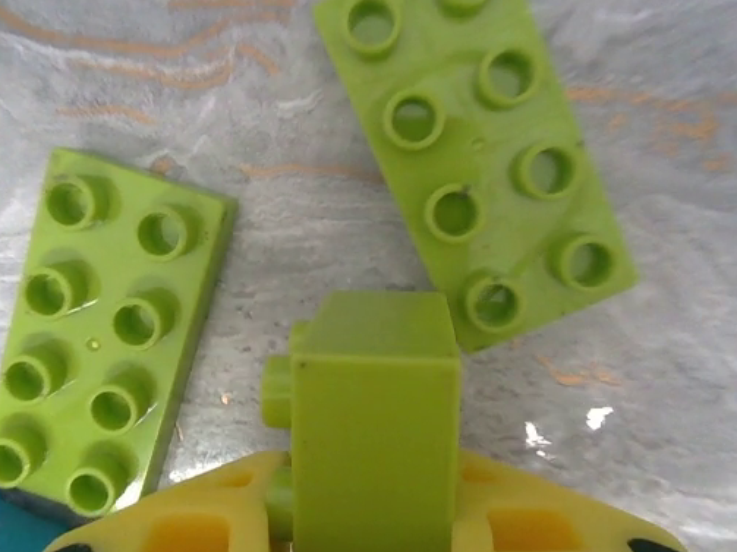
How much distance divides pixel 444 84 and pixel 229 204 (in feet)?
0.138

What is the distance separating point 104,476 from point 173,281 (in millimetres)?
36

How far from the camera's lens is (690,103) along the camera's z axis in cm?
10.0

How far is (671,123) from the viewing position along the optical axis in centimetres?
10.0

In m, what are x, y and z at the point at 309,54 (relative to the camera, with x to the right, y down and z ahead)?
(-0.010, -0.039, 0.100)

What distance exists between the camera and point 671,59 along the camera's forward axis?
0.324 ft

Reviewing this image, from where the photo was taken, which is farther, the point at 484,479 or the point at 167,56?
the point at 167,56

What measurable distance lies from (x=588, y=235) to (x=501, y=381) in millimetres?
33

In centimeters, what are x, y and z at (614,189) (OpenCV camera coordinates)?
(4.4, -1.5, 10.3)

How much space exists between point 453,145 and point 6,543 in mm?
105

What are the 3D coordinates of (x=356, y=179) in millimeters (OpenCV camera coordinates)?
(-2, -18, 104)

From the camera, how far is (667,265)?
10.4 cm

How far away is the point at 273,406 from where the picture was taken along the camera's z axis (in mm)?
75

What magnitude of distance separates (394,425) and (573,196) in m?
0.051

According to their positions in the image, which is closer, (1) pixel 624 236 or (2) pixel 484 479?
(2) pixel 484 479

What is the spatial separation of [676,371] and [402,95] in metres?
0.072

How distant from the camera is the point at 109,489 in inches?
3.91

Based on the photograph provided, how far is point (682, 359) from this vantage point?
107 mm

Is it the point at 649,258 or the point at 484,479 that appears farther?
the point at 649,258

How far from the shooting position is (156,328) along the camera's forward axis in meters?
0.095

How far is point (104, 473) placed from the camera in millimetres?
99
